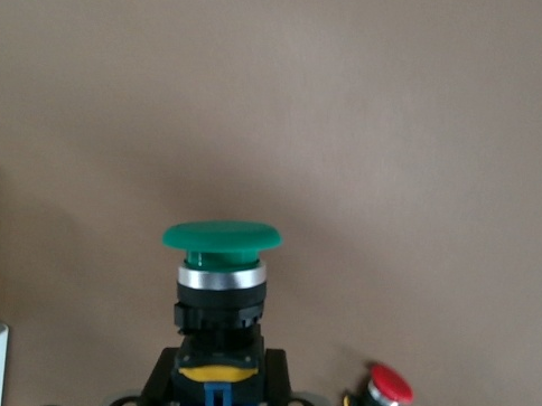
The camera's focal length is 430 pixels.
(1) Work out how far the spot at pixel (x=56, y=60) is from the camera's viewpoint.
Options: 642 millimeters | 357 millimeters
Solution: 357 millimeters
(2) Camera distance of the spot at pixel (x=485, y=158)?
Options: 74 millimeters | 754 millimeters | 161 millimeters | 348 millimeters
Solution: 348 millimeters
(3) Depth reading at the spot at pixel (x=136, y=375)?
Options: 385 millimeters | 235 millimeters | 143 millimeters | 88 millimeters
Solution: 385 millimeters
(4) How far away from the viewer does the spot at pixel (x=220, y=277) sit?
Options: 222 millimeters | 77 millimeters | 46 millimeters | 131 millimeters
Solution: 131 millimeters
(5) Estimate the camera's range to the spot at pixel (x=458, y=20).
Options: 338 millimeters | 1126 millimeters | 617 millimeters | 185 millimeters
Solution: 338 millimeters
(6) the depth at the spot at pixel (x=241, y=387)?
Options: 213 millimeters | 78 millimeters | 47 millimeters | 128 millimeters
Solution: 128 millimeters
(7) For this image, is the spot at pixel (x=18, y=345) less than 780 millimeters away from the camera?
Options: No | Yes
Solution: Yes
